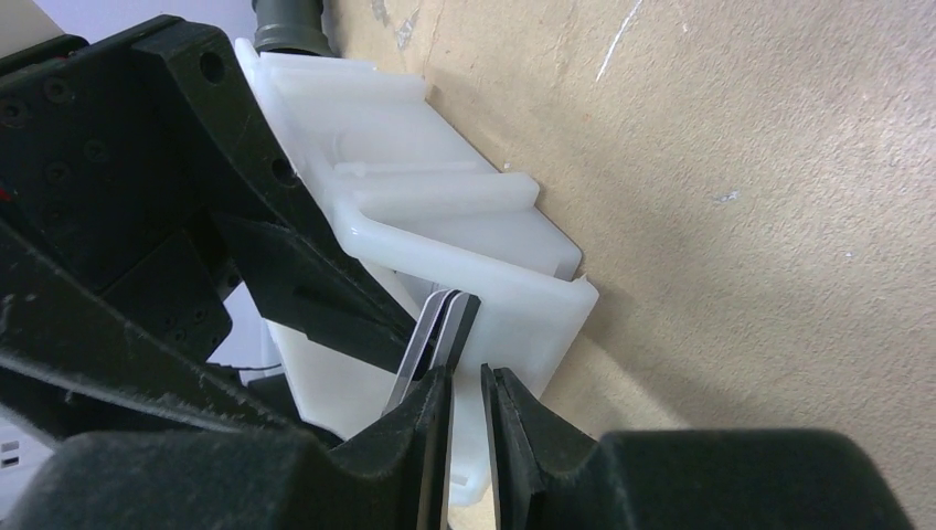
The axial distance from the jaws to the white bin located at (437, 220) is 3.3 cm.
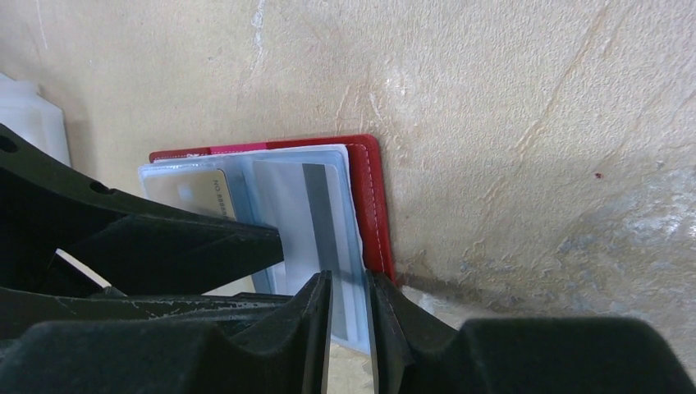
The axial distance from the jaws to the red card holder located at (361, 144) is 3.4 cm.
